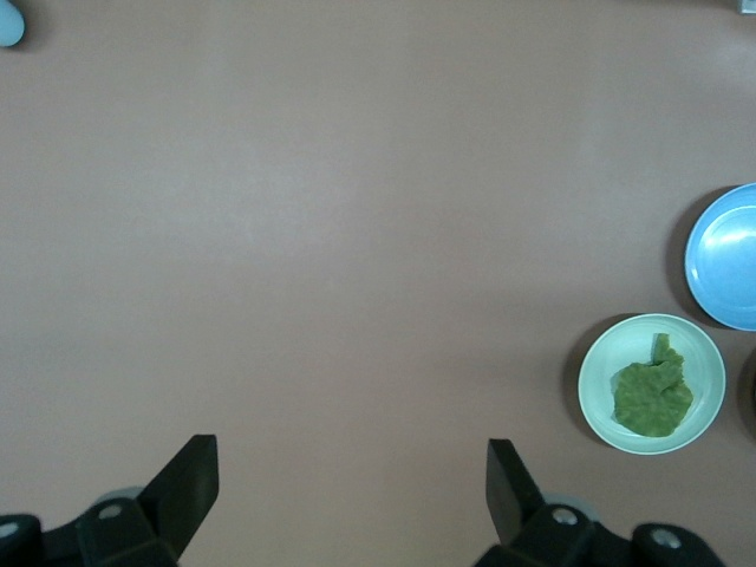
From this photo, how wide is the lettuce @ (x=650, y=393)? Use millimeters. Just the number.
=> 120
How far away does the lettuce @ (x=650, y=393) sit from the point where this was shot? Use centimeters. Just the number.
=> 62.9
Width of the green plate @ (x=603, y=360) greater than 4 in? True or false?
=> True.
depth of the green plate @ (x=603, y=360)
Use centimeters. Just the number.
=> 63.7
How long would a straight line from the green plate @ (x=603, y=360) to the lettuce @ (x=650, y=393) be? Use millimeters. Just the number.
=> 77
